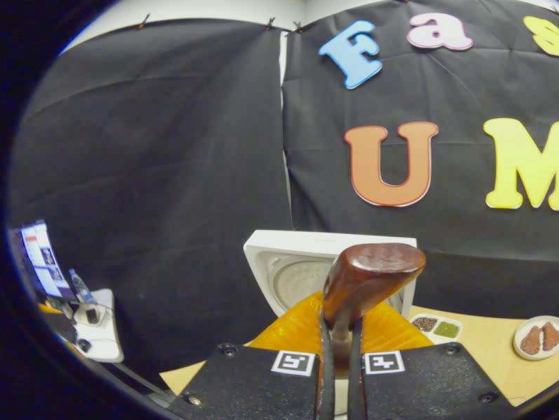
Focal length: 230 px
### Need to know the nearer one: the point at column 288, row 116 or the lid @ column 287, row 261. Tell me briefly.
Looks like the lid @ column 287, row 261.

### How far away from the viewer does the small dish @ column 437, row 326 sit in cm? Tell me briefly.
42.3 centimeters or so.

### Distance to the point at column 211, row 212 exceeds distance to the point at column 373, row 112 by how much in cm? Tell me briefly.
Something like 25.4 centimeters.

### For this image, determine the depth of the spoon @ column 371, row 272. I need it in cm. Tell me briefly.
6.6 centimeters, roughly.

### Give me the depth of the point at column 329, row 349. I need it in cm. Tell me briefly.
7.8 centimeters.

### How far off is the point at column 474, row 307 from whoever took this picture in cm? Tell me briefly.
Approximately 45.9 centimeters.

